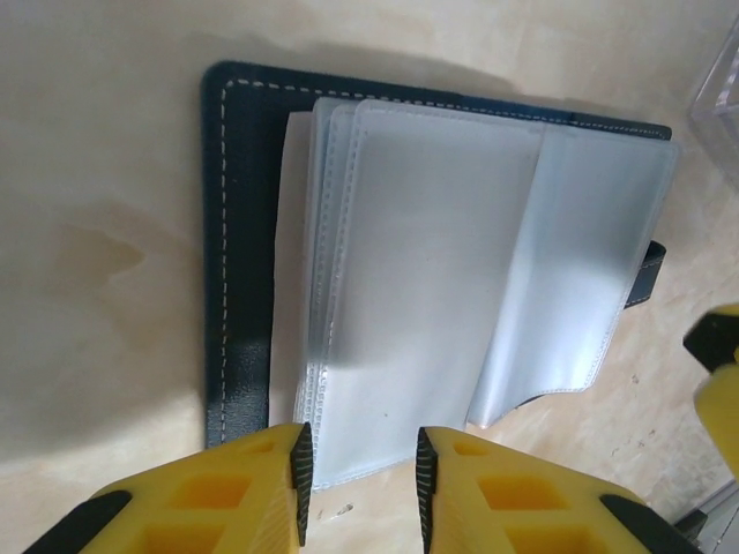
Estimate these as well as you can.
Operator: Looking at this photo, what's the depth of point x=627, y=106? A rough figure will do. Write numbers in words.
Robot: Fifteen centimetres
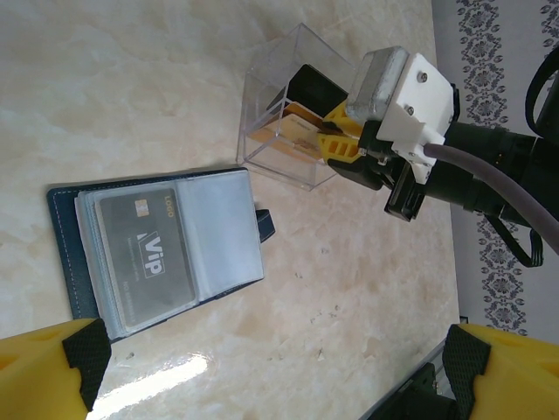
Operator: Looking at this photo, what's the depth of point x=160, y=209? A rough figure will do. Write numbers in words.
Robot: Twenty-four centimetres
